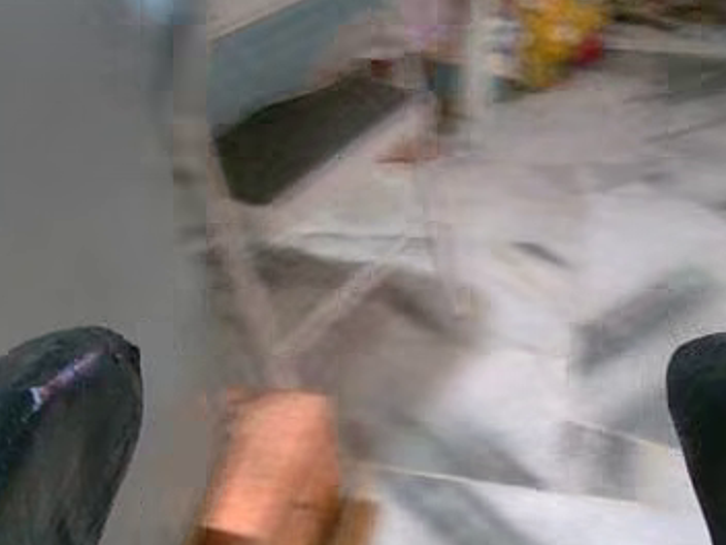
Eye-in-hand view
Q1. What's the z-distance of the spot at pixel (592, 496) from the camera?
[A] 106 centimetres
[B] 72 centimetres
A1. A

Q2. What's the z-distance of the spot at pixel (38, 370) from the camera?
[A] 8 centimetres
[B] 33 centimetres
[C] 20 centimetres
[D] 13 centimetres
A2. A

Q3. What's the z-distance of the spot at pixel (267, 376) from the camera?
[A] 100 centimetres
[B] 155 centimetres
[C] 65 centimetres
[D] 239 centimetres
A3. A

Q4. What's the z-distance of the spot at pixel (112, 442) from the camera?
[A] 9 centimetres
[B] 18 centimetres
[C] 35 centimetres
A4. A

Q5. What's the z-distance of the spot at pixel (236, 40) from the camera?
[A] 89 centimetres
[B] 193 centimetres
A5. A

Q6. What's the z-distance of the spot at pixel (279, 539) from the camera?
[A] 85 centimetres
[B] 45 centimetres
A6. A

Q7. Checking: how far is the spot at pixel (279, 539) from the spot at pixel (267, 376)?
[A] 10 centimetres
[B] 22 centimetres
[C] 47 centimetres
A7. B

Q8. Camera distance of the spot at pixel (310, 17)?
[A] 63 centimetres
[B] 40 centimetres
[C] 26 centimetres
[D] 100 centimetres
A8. D

